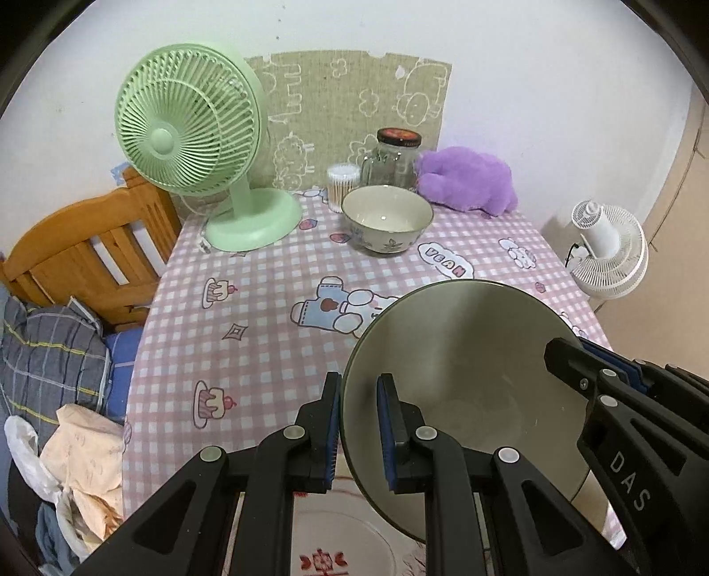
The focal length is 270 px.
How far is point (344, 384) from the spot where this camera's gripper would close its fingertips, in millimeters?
32

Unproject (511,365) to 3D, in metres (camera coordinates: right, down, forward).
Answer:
(0.084, 0.030, 0.130)

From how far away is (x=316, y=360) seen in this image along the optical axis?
0.283 meters

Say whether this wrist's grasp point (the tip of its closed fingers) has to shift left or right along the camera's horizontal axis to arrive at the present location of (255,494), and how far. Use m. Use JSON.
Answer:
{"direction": "left", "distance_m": 0.024}

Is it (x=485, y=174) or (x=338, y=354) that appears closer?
(x=338, y=354)

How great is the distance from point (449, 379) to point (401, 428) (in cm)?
7.4

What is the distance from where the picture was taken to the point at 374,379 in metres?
0.114

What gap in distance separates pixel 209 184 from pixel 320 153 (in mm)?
246

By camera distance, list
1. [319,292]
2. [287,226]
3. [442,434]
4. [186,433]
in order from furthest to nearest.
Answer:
[287,226] → [319,292] → [186,433] → [442,434]

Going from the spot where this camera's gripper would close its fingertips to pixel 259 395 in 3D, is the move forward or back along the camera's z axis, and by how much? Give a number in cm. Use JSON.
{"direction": "forward", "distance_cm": 12.5}

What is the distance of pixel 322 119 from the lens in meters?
0.389

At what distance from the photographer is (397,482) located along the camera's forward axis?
0.211ft

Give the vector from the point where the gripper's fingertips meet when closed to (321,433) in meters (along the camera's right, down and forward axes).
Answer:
(-0.011, 0.004, -0.052)

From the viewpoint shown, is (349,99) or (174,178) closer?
(174,178)

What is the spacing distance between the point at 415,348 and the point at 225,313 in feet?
0.876

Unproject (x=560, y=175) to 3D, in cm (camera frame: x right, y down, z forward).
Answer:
(54.6, -36.0, 51.3)

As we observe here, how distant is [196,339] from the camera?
0.288m

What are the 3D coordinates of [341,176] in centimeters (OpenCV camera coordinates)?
(-2.5, -20.9, 39.3)

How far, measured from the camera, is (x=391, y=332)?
0.389 ft

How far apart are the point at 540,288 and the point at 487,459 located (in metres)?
0.401

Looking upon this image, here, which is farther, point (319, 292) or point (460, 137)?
point (460, 137)

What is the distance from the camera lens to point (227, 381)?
262mm

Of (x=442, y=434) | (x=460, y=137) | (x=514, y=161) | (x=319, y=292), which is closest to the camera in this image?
(x=442, y=434)

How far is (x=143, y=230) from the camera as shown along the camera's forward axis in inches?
18.07

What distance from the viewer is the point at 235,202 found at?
0.379 meters

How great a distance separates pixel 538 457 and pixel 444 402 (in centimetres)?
6.6

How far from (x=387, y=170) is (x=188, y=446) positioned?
457 millimetres
